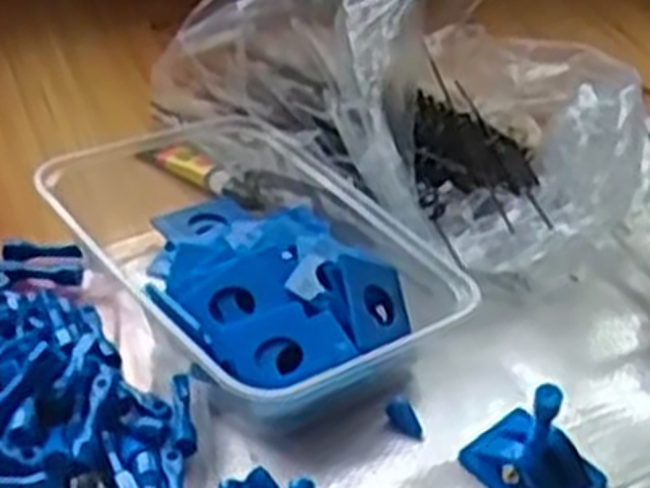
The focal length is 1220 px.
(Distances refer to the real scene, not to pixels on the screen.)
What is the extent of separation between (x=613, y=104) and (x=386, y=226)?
113 mm

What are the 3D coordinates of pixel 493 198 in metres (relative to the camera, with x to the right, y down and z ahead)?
(0.072, -0.019, 0.522)

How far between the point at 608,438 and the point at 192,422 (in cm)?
15.4

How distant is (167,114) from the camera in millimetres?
612

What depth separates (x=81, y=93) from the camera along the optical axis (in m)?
0.66

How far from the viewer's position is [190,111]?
0.61 metres

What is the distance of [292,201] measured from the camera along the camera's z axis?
0.55 metres

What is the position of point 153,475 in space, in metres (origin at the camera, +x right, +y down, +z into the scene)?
(-0.058, 0.078, 0.422)

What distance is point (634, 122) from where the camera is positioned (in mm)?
508

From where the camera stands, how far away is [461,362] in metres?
0.50

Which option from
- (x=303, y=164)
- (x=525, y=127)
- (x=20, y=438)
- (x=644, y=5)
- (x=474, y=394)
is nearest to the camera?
(x=20, y=438)

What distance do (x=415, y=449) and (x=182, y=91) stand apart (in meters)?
0.24

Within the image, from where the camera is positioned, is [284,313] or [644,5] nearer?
[284,313]

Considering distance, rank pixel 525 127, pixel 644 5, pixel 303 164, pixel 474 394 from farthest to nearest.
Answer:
pixel 644 5
pixel 525 127
pixel 303 164
pixel 474 394

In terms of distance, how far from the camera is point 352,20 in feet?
1.72

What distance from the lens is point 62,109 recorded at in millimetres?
652

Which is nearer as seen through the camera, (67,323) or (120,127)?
(67,323)

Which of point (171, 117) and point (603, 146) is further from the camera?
point (171, 117)

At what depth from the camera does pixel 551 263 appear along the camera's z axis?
473 mm

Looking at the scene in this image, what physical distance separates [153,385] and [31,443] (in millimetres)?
60

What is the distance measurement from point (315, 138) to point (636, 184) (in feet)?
0.47

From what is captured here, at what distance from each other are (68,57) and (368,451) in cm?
34.0

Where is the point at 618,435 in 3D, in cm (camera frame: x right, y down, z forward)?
(11.0, 7.2, 45.2)
